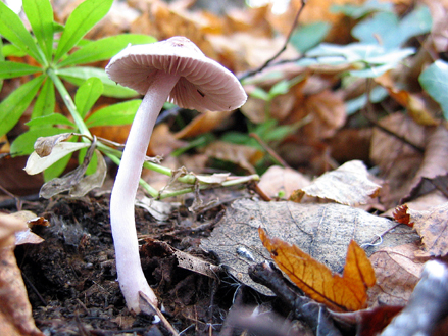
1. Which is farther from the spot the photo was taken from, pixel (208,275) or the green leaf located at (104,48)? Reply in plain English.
That's the green leaf located at (104,48).
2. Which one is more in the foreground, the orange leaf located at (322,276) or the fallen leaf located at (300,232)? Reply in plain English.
The orange leaf is closer to the camera.
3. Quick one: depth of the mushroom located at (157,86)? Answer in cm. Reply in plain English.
Its depth is about 9.1 centimetres.
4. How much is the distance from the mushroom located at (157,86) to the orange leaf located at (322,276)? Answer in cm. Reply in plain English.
They're about 5.2 centimetres apart.
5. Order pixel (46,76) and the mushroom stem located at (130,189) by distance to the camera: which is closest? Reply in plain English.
Looks like the mushroom stem located at (130,189).
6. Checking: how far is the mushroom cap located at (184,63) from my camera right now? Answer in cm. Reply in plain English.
Depth: 8.3 centimetres.
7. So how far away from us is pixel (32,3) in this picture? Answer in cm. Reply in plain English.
The camera is 9.9 centimetres from pixel (32,3).
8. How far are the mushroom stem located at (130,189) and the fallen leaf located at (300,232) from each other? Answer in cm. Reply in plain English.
Best guess: 4.2 centimetres.
